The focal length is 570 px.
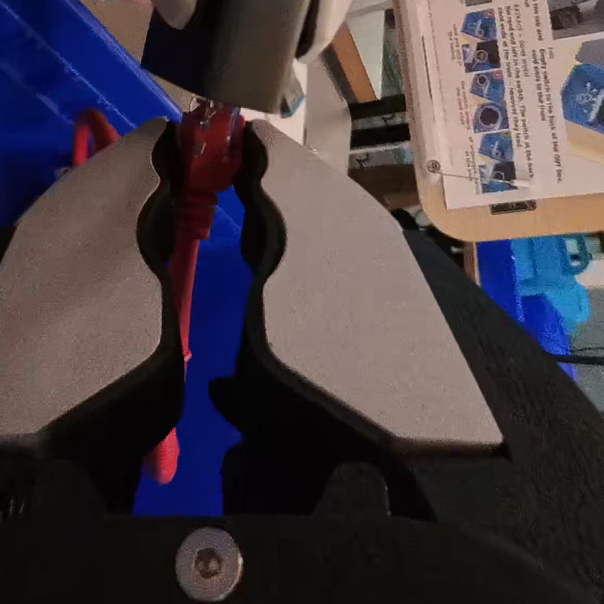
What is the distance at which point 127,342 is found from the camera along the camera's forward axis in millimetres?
76

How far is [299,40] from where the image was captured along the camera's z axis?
0.345ft

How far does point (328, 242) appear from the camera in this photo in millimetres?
94

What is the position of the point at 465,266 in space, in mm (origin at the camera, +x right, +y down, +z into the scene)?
(504, -146, 1923)

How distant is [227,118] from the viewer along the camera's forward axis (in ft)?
0.357

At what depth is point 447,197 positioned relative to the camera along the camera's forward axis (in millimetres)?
562

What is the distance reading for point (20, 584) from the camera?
5.2 centimetres

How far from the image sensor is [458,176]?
1.820 feet

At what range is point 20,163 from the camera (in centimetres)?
28.6

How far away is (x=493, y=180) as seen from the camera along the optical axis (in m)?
0.555
